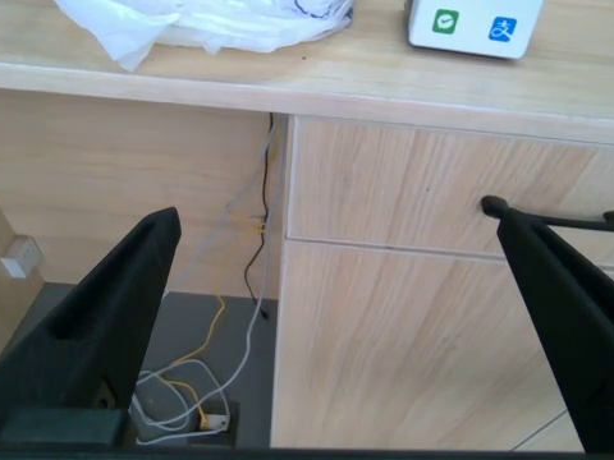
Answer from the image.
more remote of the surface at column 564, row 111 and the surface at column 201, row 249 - The surface at column 201, row 249
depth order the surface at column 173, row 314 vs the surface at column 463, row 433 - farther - The surface at column 173, row 314
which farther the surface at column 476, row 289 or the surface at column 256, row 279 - The surface at column 256, row 279
